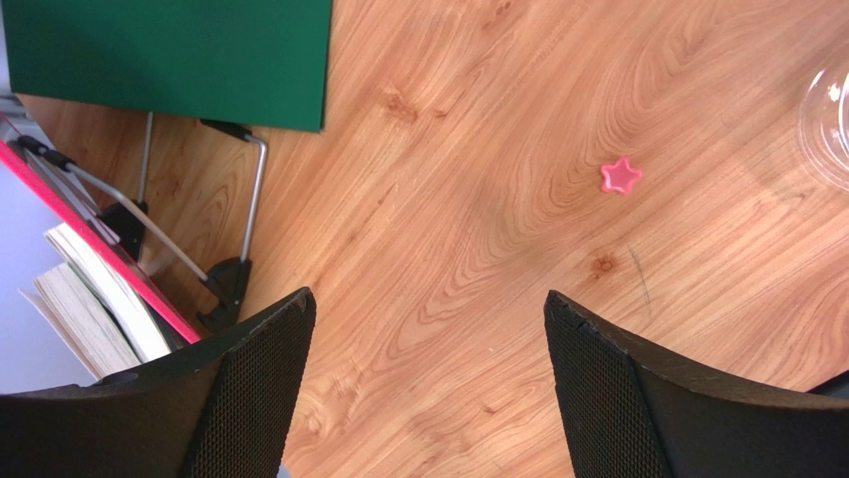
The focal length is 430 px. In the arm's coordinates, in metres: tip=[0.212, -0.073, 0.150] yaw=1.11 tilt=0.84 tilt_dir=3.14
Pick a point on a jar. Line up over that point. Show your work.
Jar: pixel (826, 119)
Spot straight below the gripper: (526, 244)
Offset right in the image: about 0.142 m
Offset up in the image: about 0.072 m
Image right, in the arm's axes = (cos(yaw), sin(yaw)) = (cos(1.11), sin(1.11)) = (0.445, 0.896)
Image up, in the arm's axes = (-sin(yaw), cos(yaw)) = (-0.896, 0.445)
Move = offset right * image right + offset up * image up = 0.142 * (0.445, 0.896) + 0.072 * (-0.896, 0.445) = (-0.001, 0.159) m
Goal = tip + move = (0.212, -0.073) + (-0.001, 0.159) = (0.211, 0.086) m
Length of the move = sqrt((-0.001)^2 + 0.159^2) = 0.159 m
Lined up before moving (within 0.02 m)? 0.159 >= 0.02, so no
